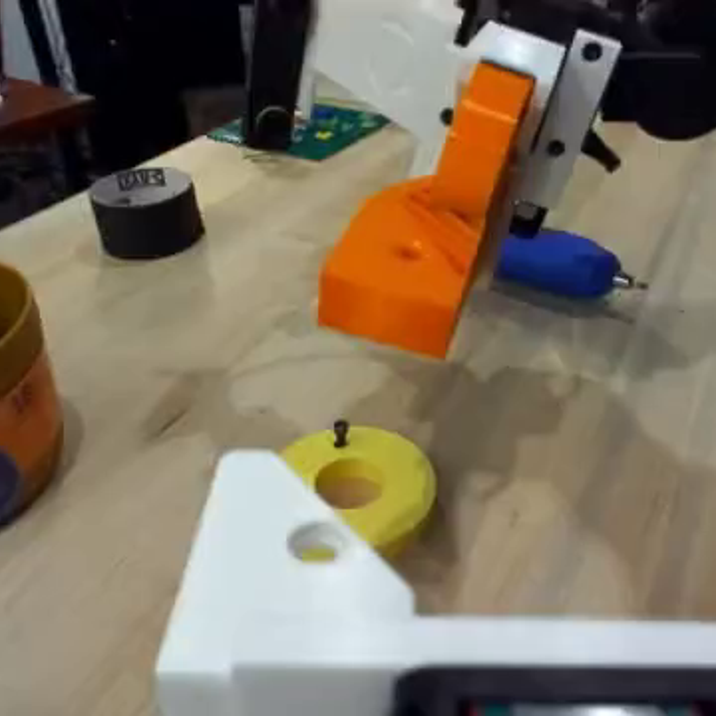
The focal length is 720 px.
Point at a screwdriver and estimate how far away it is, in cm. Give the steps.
Pixel: (565, 261)
Edge pixels: (559, 295), (576, 235)
Size in pixels = √((576 − 559)² + (295 − 235)²) = 62 px
Physical size ≈ 4.5 cm
Depth = focal length × physical size ÷ size in pixels = 720 × 4.5 ÷ 62 = 52.3 cm
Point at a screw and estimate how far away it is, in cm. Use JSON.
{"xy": [339, 432], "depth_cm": 39.5}
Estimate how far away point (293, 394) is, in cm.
46.1
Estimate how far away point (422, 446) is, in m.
0.421
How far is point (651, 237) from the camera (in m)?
0.636
